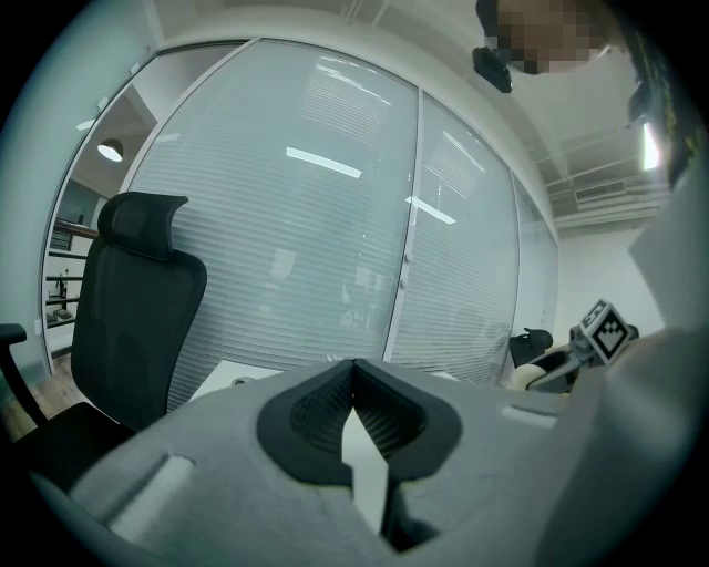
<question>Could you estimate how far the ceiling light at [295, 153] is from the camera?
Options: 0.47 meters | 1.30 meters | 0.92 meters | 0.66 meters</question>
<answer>0.47 meters</answer>
